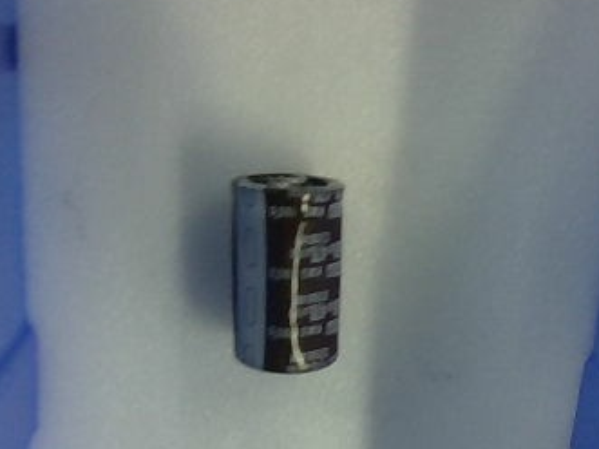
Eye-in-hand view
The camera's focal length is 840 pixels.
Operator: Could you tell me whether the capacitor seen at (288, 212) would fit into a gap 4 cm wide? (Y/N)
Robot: Y
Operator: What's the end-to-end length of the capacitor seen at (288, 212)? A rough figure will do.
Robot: about 6 cm
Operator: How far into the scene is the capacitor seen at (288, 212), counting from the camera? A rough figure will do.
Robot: about 22 cm
